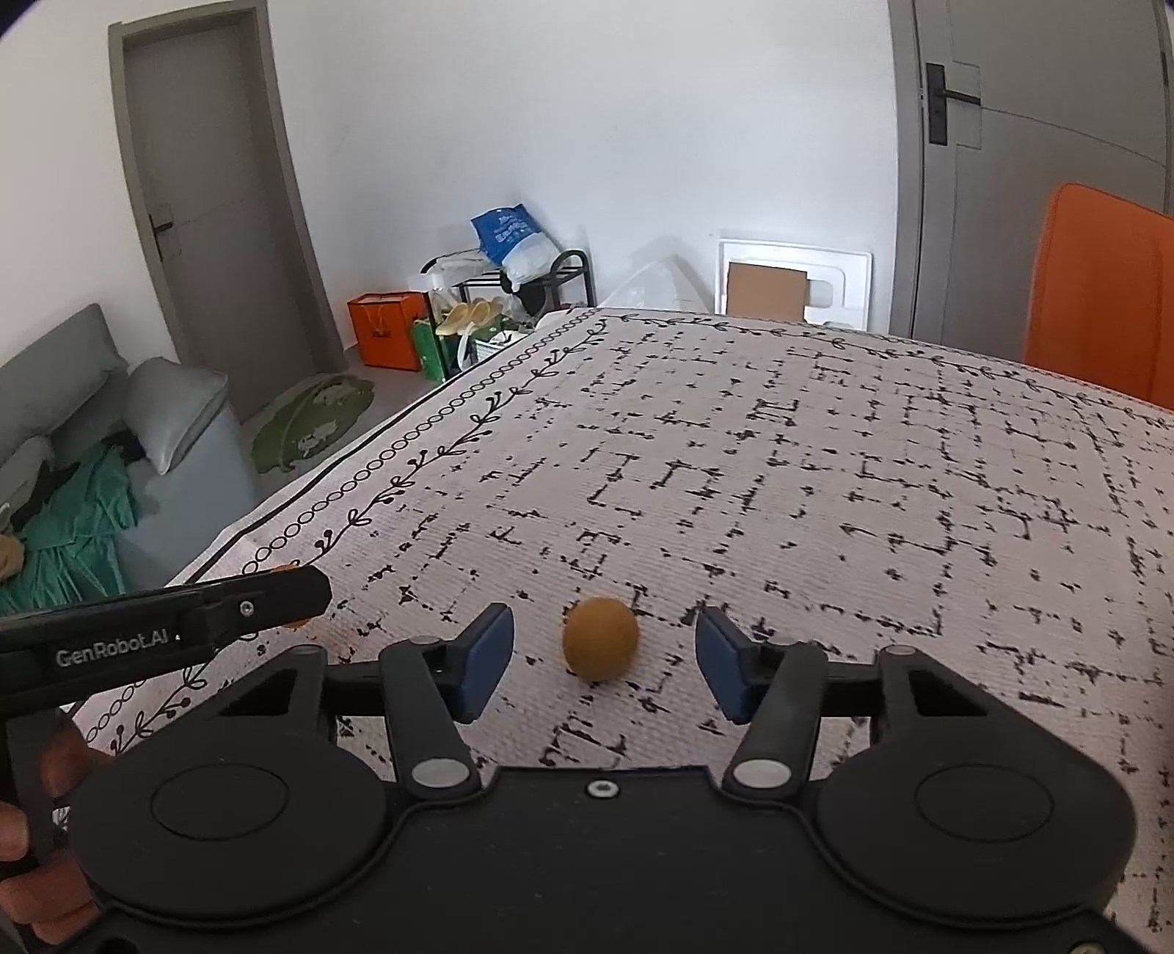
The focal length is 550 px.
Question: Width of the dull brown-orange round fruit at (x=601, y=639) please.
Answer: 0.025 meters

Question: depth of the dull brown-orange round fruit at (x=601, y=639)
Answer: 0.171 meters

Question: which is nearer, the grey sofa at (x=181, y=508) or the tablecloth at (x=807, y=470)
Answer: the tablecloth

